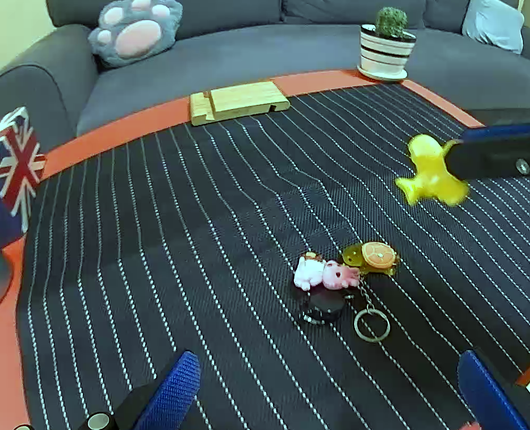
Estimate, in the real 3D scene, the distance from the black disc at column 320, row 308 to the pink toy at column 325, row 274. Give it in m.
0.024 metres
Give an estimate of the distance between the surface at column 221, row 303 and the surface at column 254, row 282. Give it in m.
0.028 metres
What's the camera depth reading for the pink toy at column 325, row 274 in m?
0.207 metres
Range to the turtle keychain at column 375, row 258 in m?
0.220 metres
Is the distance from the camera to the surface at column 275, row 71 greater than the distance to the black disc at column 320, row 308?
yes
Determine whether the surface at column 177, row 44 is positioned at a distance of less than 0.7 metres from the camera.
no
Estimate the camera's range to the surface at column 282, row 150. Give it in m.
0.346 metres
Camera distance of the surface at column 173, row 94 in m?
0.579 metres
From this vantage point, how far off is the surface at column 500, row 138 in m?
0.103 metres
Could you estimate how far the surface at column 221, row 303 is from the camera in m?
0.217 metres
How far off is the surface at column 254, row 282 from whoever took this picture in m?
0.228 metres
